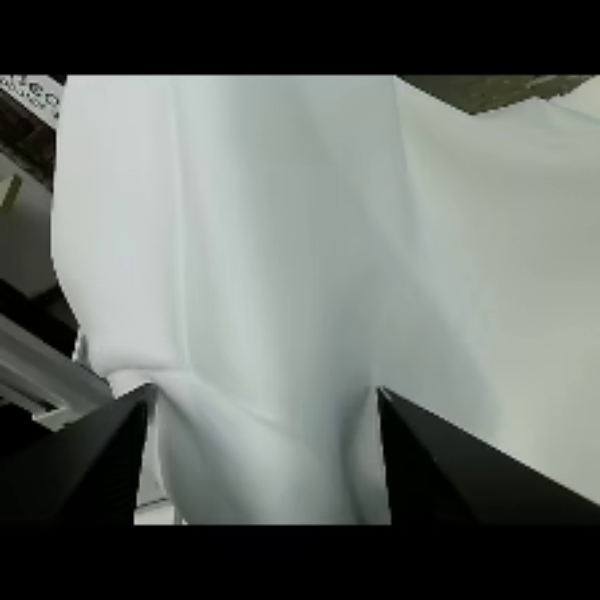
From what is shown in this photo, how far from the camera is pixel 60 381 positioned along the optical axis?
0.405 m

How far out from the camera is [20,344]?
0.390 meters

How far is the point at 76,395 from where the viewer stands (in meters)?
0.414

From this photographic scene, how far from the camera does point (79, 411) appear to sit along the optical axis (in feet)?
1.369
